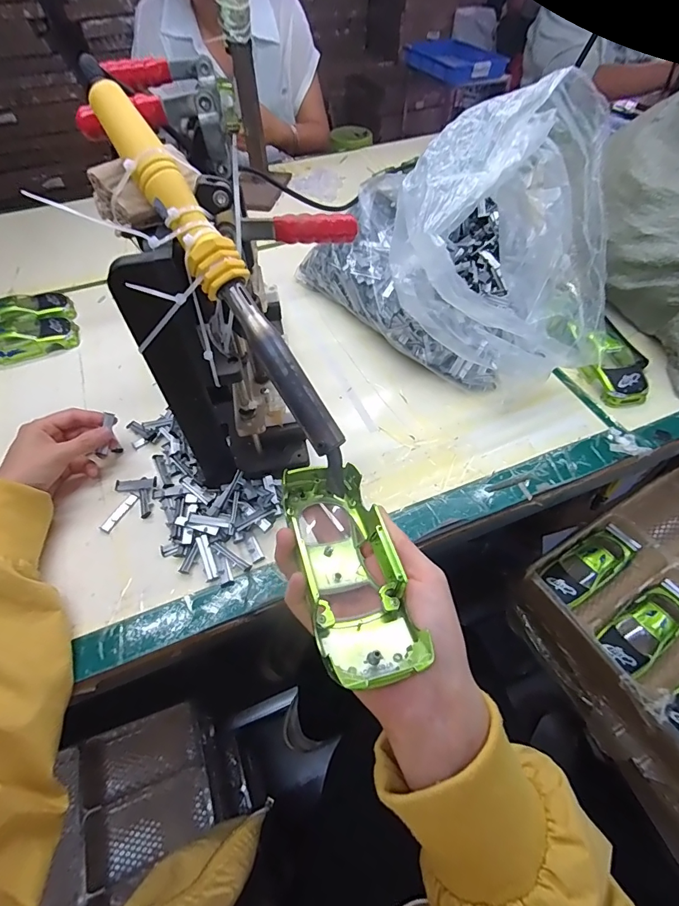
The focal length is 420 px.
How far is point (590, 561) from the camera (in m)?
0.492
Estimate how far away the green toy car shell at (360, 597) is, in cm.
24.5
